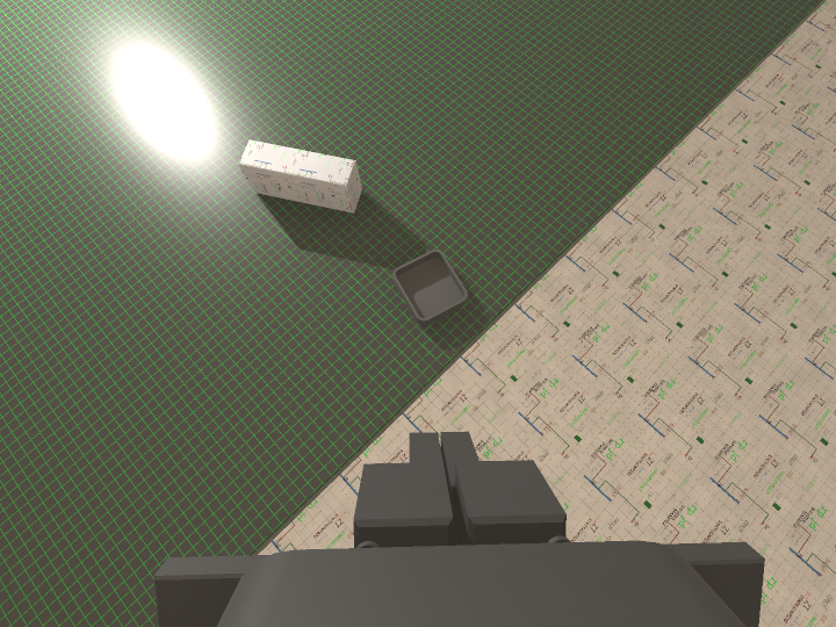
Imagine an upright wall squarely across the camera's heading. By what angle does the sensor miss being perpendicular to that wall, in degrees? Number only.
20
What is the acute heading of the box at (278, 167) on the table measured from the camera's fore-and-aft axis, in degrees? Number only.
73
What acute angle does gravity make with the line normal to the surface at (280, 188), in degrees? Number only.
90
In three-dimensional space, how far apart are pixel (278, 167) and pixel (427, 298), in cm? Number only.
21.0
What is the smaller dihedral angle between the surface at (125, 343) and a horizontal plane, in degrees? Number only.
0
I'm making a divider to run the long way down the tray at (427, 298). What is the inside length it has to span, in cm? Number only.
6.1
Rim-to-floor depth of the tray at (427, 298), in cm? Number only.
1.3
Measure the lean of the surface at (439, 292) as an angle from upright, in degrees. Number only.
90
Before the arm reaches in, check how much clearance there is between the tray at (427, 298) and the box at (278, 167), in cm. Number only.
9.2
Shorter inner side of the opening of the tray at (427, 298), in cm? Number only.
5.4
